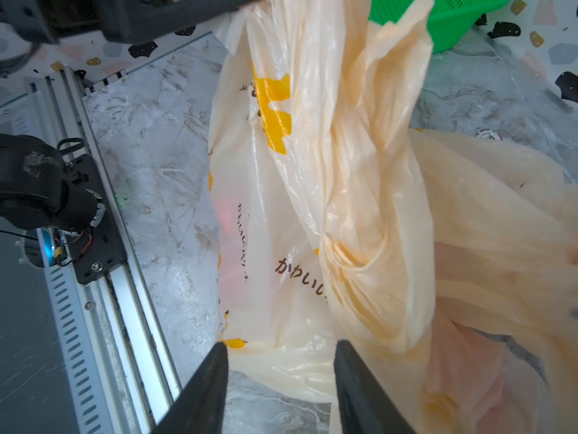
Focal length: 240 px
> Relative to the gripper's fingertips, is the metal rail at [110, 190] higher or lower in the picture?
higher
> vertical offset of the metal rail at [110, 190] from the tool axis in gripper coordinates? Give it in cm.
down 5.8 centimeters
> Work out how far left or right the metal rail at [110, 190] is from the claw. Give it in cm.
left 29.2 centimeters
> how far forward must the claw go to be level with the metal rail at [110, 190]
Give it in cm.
approx. 31.7 centimeters
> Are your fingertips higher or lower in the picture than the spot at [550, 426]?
higher
